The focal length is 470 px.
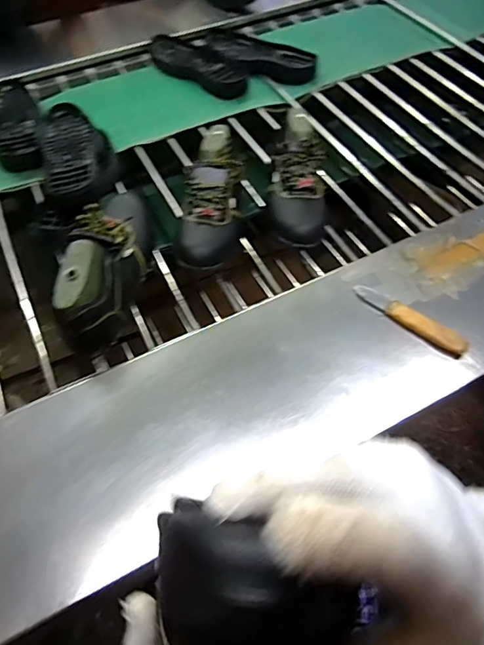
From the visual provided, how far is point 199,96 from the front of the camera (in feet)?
3.334

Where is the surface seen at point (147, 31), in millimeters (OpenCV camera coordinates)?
(-272, -836, 1354)

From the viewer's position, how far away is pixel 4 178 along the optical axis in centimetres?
88.1

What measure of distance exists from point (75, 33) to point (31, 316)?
1062 millimetres

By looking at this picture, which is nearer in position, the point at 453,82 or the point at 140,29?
the point at 453,82

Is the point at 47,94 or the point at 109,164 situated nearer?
the point at 109,164

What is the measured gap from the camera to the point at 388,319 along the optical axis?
638 mm

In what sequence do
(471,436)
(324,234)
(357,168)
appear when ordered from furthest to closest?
(471,436), (357,168), (324,234)

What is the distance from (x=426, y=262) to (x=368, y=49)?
2.669 ft

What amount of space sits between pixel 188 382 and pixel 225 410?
6.2 centimetres

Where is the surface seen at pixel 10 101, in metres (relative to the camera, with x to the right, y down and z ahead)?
(-0.489, -0.467, 0.995)

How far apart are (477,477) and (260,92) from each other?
3.512 ft

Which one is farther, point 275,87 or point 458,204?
point 275,87

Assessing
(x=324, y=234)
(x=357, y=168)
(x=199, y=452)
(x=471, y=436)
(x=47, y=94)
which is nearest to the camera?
(x=199, y=452)

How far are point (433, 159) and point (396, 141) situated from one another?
0.089 m

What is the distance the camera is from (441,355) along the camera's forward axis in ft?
1.981

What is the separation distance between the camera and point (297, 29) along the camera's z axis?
1.233 metres

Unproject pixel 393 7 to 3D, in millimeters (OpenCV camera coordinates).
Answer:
(421, -878, 1315)

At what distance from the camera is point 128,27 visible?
4.445 feet

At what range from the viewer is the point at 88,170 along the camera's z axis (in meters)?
0.778

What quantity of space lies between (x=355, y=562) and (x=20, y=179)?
91.7cm

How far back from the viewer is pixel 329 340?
625 millimetres

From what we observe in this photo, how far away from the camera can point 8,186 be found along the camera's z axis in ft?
2.853
